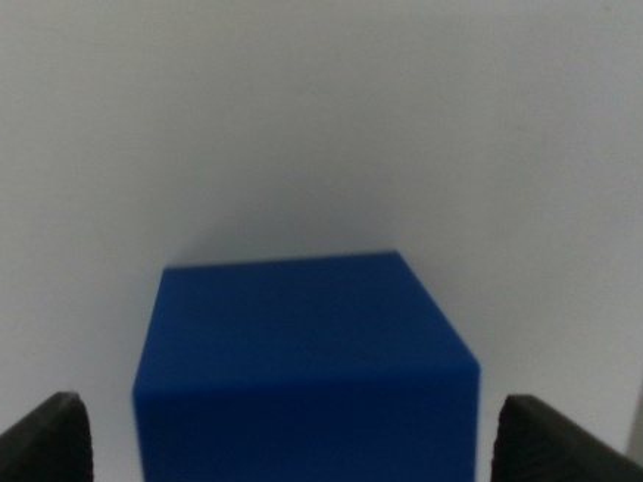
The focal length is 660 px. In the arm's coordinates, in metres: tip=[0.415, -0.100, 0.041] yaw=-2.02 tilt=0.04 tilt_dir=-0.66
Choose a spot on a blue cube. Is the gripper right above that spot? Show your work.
Blue cube: pixel (306, 382)
Where the gripper would land: (296, 440)
Gap right in the picture ≈ 0.001 m
Gap up in the picture ≈ 0.014 m
Picture right, in the arm's axes = (cos(yaw), sin(yaw)) = (cos(-2.02), sin(-2.02)) = (-0.434, -0.901)
Picture up, in the arm's axes = (-sin(yaw), cos(yaw)) = (0.901, -0.434)
Move = gap right × picture right + gap up × picture up = 0.001 × (-0.434, -0.901) + 0.014 × (0.901, -0.434) = (0.012, -0.007) m
Target = tip + move = (0.415, -0.100) + (0.012, -0.007) = (0.427, -0.107) m
Distance to move = √(0.012² + (-0.007)²) = 0.014 m
Lined up (within 0.02 m)? 0.014 < 0.02, so yes
